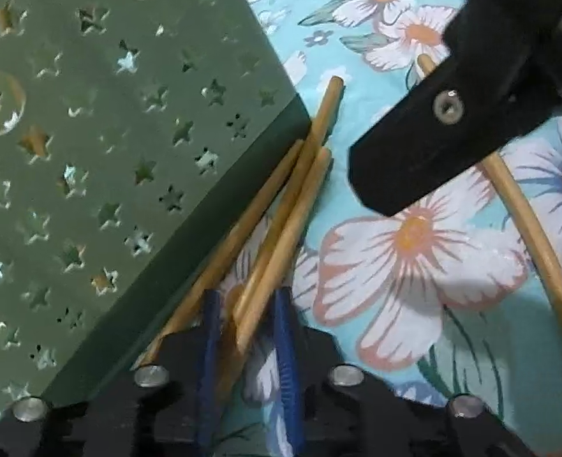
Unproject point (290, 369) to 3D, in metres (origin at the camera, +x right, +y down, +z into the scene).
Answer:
(0.003, 0.032, 0.086)

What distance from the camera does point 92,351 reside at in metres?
0.123

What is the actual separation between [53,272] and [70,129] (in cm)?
4.4

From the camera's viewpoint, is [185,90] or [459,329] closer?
[459,329]

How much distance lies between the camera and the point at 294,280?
117mm

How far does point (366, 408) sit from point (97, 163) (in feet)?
0.317

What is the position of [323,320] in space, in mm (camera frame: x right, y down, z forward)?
(12, 25, 105)

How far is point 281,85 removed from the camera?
0.478 ft

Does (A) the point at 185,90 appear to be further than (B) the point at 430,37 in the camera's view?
No

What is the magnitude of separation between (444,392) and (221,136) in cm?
10.7

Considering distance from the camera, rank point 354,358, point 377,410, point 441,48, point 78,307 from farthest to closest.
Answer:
1. point 441,48
2. point 78,307
3. point 354,358
4. point 377,410

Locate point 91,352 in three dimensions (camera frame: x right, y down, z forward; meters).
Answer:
(-0.066, 0.045, 0.123)

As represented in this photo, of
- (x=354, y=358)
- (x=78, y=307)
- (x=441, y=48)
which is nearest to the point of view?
(x=354, y=358)

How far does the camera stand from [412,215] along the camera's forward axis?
4.41 inches

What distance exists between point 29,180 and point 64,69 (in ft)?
0.106

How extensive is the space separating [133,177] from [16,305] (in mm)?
56

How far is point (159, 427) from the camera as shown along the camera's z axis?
0.070m

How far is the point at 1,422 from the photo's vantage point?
6.0cm

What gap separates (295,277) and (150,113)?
6.7 centimetres

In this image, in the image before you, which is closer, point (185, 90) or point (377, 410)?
point (377, 410)

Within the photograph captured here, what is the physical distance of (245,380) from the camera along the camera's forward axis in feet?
0.343

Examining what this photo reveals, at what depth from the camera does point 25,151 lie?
8.9 centimetres

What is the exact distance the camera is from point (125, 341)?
0.131m
